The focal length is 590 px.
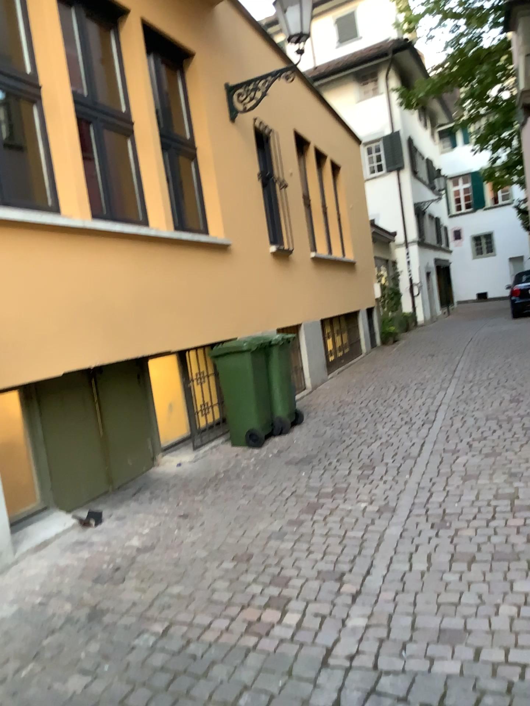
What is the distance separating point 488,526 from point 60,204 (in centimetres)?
361

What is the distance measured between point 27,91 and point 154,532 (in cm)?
320

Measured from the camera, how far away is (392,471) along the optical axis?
4.31 m

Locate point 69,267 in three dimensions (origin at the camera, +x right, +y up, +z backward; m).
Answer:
(-1.38, 0.55, -4.14)

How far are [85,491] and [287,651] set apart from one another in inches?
104

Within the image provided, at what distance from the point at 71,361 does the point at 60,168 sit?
1489mm

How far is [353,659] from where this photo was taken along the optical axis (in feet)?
7.25

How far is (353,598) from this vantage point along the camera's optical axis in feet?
8.63

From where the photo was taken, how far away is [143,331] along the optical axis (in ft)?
16.0

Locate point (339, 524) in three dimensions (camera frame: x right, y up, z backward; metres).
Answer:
(0.45, -1.06, -3.48)

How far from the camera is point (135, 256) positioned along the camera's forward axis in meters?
4.88

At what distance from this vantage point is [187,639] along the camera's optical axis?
2.44 metres

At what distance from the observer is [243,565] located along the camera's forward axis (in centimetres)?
307

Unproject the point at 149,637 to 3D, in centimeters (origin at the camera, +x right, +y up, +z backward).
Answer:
(-49, -124, -248)

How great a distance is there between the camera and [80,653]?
240 centimetres

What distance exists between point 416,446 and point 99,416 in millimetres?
2601

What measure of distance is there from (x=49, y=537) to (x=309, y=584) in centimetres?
181

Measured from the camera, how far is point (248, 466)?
15.9 feet

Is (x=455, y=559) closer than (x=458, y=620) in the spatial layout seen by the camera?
No
